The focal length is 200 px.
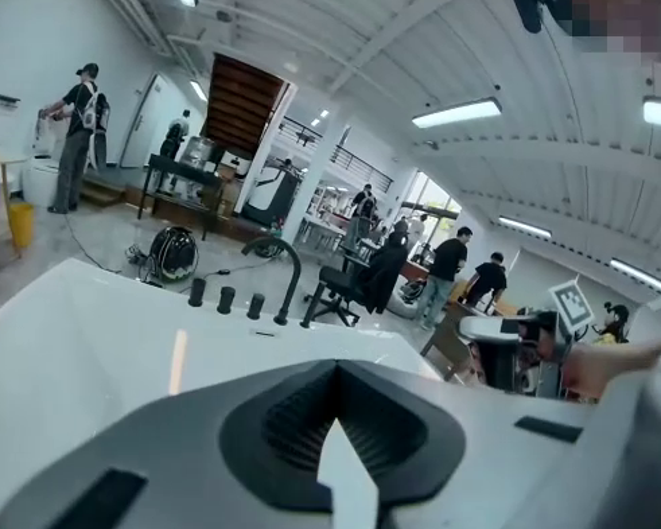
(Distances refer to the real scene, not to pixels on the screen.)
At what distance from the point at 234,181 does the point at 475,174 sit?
4257 millimetres

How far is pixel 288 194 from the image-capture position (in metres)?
3.339

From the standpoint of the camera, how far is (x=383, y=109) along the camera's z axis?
104.65 inches

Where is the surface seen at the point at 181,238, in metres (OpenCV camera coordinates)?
(-1.147, -0.193, 1.358)

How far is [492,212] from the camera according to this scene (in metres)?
3.602

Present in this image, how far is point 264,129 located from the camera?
356.9cm

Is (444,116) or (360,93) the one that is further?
(360,93)

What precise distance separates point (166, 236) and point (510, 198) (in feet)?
16.655

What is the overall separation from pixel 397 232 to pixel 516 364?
1.812 meters

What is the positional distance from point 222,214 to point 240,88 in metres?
2.308

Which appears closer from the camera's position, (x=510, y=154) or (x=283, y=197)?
(x=510, y=154)

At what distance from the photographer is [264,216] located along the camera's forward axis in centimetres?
331.0

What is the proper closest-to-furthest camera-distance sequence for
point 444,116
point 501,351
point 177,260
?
point 501,351 < point 177,260 < point 444,116

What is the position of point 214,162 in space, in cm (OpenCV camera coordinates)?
(-209.4, -183.6, 315.4)

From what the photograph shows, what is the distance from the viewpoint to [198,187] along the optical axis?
254.5 cm

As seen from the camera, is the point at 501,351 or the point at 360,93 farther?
the point at 360,93

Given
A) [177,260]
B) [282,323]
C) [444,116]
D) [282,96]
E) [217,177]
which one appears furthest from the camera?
[282,96]

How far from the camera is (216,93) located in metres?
2.758

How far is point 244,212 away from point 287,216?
2.433ft

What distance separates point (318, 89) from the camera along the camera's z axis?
2.435 meters

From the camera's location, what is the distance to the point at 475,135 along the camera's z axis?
206.6 centimetres

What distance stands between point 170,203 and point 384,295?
3007mm

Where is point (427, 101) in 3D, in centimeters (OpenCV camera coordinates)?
(119.9, -204.4, 197.0)
